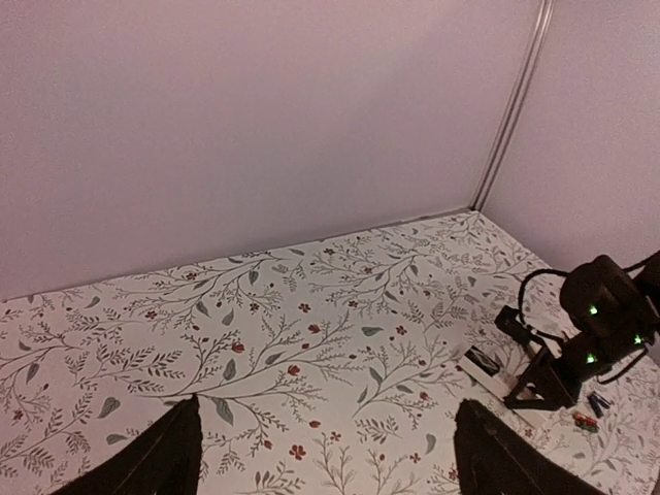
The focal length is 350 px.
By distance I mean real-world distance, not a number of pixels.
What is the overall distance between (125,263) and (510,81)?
2.922 feet

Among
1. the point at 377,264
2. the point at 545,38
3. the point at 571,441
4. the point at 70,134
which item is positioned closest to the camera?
the point at 70,134

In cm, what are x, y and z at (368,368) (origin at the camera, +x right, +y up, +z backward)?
(5.2, -15.9, -42.4)

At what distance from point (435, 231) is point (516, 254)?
207 millimetres

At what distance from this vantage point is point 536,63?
68.5 cm

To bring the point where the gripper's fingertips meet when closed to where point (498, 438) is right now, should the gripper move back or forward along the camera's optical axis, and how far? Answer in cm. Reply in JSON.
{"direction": "back", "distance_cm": 2.6}

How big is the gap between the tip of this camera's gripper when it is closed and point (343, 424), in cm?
30.1

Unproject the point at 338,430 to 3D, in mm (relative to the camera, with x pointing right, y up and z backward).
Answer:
(12, -204, -346)

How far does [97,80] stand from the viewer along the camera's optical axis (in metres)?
0.307

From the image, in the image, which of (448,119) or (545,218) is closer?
(448,119)

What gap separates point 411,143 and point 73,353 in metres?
0.654

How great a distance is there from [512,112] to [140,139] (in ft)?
2.694

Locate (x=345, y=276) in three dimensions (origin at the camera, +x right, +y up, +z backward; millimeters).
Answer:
(30, -54, -563)

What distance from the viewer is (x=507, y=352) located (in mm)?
483

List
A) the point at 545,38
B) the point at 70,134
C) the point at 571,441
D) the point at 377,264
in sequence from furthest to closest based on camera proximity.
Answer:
the point at 545,38 > the point at 377,264 > the point at 571,441 > the point at 70,134

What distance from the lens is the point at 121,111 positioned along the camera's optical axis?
13.55 inches

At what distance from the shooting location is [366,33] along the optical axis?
1.492 feet

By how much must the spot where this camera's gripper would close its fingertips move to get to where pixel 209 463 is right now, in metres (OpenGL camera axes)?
(-0.116, -0.165, -0.193)

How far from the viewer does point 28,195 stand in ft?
1.055

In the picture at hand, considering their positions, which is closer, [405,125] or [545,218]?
[405,125]

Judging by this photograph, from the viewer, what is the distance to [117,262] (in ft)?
1.475

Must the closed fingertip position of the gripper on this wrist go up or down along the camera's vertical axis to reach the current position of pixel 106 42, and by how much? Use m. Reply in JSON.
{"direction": "up", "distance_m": 0.270}

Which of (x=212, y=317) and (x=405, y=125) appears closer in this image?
(x=212, y=317)

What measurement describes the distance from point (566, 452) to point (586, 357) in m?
0.162

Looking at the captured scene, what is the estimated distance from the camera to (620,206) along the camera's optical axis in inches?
23.59

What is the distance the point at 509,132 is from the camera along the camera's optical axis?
79.4cm

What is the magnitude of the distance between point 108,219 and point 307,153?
1.012 ft
